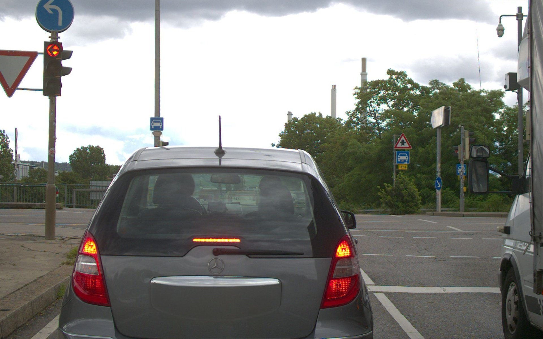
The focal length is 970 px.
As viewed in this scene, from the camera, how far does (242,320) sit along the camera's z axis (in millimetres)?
5223

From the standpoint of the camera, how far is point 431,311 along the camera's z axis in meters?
9.74

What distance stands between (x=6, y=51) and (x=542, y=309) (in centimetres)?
1041

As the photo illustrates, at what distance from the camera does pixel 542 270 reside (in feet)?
23.0

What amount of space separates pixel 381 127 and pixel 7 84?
197 ft

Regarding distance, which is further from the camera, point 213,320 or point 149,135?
point 149,135

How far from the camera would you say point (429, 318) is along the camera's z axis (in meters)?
9.46

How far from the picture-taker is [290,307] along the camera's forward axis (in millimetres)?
5069

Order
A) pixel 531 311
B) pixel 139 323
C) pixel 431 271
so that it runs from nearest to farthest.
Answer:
pixel 139 323 → pixel 531 311 → pixel 431 271

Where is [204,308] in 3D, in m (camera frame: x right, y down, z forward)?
(-0.34, 0.73, 5.04)

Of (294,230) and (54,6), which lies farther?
(54,6)

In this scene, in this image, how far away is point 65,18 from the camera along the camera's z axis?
15347mm

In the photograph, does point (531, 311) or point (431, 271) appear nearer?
point (531, 311)

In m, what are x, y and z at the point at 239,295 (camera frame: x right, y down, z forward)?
(-0.15, 0.67, 5.04)

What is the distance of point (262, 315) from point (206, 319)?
0.35 meters

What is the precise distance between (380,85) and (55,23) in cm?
6023

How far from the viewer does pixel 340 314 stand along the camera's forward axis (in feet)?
16.7

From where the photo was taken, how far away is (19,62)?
15098 millimetres

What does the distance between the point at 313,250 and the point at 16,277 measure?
6259 millimetres

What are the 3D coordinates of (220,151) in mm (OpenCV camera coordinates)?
(-311, -91, 6172)

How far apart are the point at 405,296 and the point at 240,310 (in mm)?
6094

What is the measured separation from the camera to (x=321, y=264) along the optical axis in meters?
5.17

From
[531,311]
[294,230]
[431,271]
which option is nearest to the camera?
[294,230]
